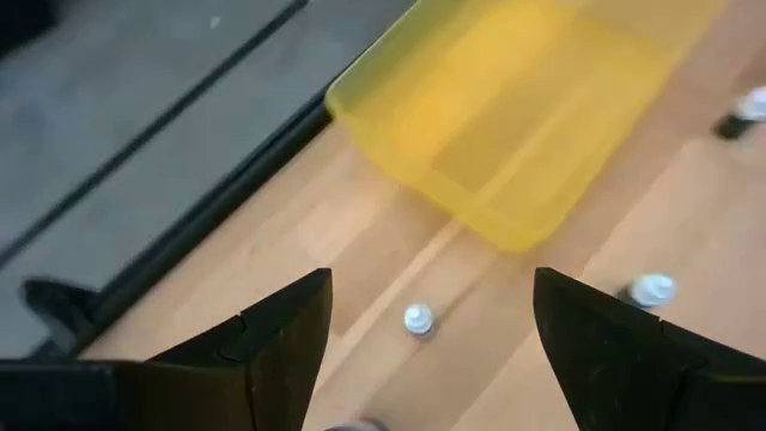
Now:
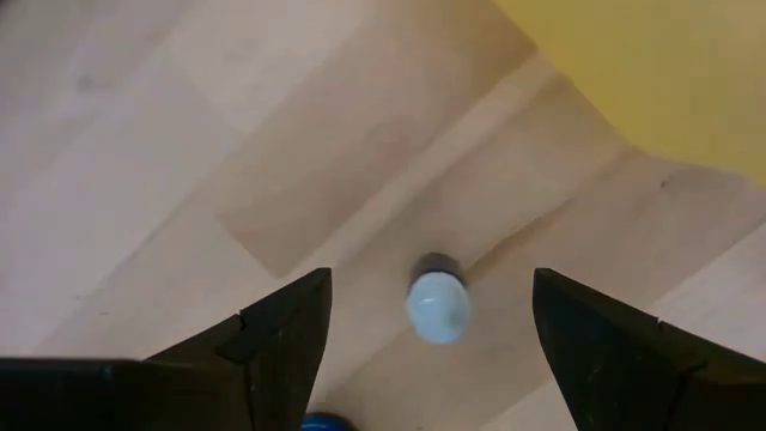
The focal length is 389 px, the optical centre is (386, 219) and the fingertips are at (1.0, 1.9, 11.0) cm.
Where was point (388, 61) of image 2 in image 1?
[389, 228]
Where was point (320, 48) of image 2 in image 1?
[359, 226]
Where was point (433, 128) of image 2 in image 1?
[413, 253]
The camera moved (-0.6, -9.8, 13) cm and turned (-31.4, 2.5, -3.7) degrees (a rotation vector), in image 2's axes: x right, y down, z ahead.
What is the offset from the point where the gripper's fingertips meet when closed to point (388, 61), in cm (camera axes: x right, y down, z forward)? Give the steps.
Same point in image 1: (389, 228)
Lens distortion: small
Corrected for the turn = (389, 228) rotated by (31.4, -2.5, 3.7) degrees = (378, -7)
Disparity in y = -7 - 61 = -68 px
Pixels from centre = -7 - 219 = -226 px
Depth = (focal length · move down - pixels from centre · move ahead) / disparity = (389 · (-9.8) - (-226) · 13) / (-68) = (-3812.2 - (-2938)) / (-68) = -874.2 / (-68) = 12.9 cm
Right of the camera = (x - centre x) · depth / focal length = (388 - 386) · 12.9 / 389 = 0.1 cm
Down from the camera = (y - centre y) · depth / focal length = (61 - 219) · 12.9 / 389 = -5.2 cm
From the fingertips = (right, down, depth) - fingertips = (0.1, -5.2, 12.9) - (1.0, 1.9, 11.0) = (-0.9, -7.1, 1.9) cm
Between the fingers? no
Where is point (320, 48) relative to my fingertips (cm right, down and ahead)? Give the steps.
Same point in image 1: (359, 226)
Lens distortion: small
Corrected for the turn = (359, 226) rotated by (31.4, -2.5, 3.7) degrees = (343, -12)
Disparity in y = -12 - 48 = -60 px
Pixels from centre = -12 - 219 = -231 px
Depth = (focal length · move down - pixels from centre · move ahead) / disparity = (389 · (-9.8) - (-231) · 13) / (-60) = (-3812.2 - (-3003)) / (-60) = -809.2 / (-60) = 13.5 cm
Right of the camera = (x - centre x) · depth / focal length = (320 - 386) · 13.5 / 389 = -2.3 cm
Down from the camera = (y - centre y) · depth / focal length = (48 - 219) · 13.5 / 389 = -5.9 cm
From the fingertips = (right, down, depth) - fingertips = (-2.3, -5.9, 13.5) - (1.0, 1.9, 11.0) = (-3.3, -7.8, 2.5) cm
Between the fingers? no
